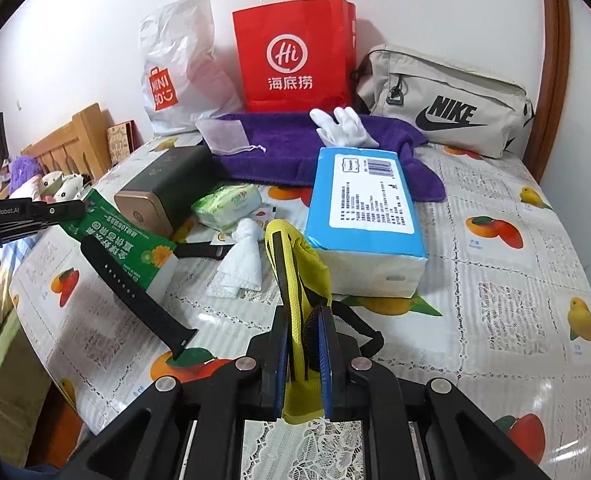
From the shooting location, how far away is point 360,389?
7.1 centimetres

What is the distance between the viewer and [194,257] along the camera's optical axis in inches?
10.06

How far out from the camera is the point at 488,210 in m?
0.276

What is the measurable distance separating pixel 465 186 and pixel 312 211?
0.882 ft

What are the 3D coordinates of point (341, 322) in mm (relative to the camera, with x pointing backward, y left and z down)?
(-158, -29, 53)

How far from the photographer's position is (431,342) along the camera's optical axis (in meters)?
0.169

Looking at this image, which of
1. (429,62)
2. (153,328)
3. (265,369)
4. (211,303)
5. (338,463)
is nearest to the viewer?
(265,369)

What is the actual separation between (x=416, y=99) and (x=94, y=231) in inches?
20.26

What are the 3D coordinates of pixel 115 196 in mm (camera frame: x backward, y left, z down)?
(-258, 219, -54)

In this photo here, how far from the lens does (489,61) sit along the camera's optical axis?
361 millimetres

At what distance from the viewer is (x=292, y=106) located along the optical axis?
0.495 metres

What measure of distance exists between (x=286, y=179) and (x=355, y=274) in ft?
0.579

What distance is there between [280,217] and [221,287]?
110 mm

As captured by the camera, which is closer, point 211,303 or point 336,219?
point 336,219

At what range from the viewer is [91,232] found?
0.185 metres

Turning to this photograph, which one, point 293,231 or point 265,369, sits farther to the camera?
point 293,231

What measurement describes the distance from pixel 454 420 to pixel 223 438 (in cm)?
6.2

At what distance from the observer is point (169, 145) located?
508 millimetres

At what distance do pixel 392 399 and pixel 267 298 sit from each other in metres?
0.161

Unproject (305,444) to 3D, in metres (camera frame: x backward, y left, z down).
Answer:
(-0.129, -0.005, 0.131)

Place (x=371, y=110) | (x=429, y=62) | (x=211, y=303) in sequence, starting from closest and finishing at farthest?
(x=211, y=303), (x=429, y=62), (x=371, y=110)

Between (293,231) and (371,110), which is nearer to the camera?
(293,231)

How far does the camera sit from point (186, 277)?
236 mm
